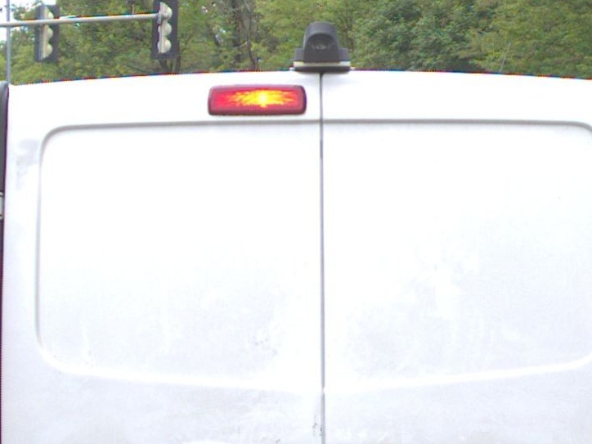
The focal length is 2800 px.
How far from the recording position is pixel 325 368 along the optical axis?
21.4 feet

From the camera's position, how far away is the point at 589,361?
657cm

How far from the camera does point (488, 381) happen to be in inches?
257

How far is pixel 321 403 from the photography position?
6560 millimetres
